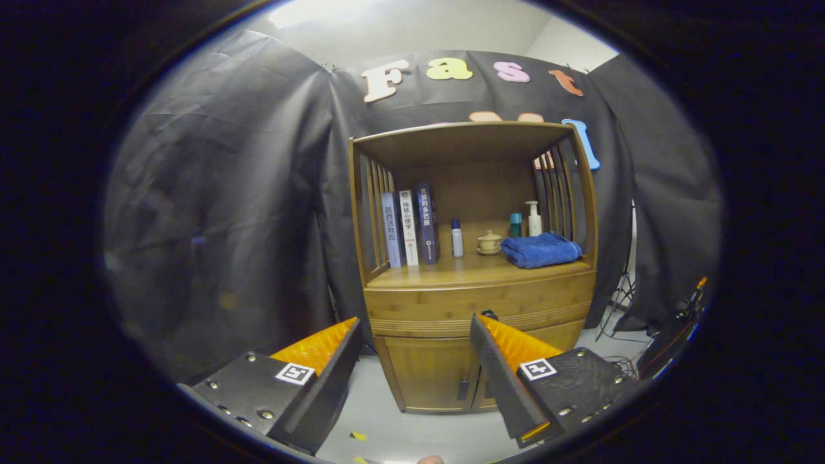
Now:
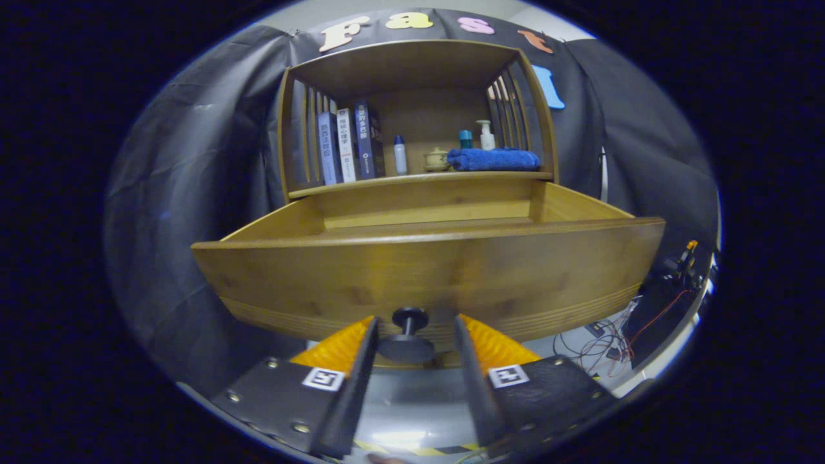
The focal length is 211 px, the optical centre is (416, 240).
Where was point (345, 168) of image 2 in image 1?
[409, 253]
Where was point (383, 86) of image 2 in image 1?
[439, 163]
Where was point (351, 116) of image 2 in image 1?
[414, 200]
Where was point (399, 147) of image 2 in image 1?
[456, 231]
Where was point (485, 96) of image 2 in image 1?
[531, 166]
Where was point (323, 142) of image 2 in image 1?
[388, 226]
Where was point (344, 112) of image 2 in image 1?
[406, 194]
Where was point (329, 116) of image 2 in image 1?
[392, 197]
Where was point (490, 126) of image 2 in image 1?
[538, 206]
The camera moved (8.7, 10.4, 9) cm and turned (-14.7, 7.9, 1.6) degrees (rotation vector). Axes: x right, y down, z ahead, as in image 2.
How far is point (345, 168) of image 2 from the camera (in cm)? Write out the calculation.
Match in image 1: (409, 253)
Lens distortion: too large to triangulate
Depth ≈ 52.1 cm
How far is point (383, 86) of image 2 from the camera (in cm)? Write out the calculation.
Match in image 1: (439, 163)
Lens distortion: too large to triangulate
Depth ≈ 51.0 cm
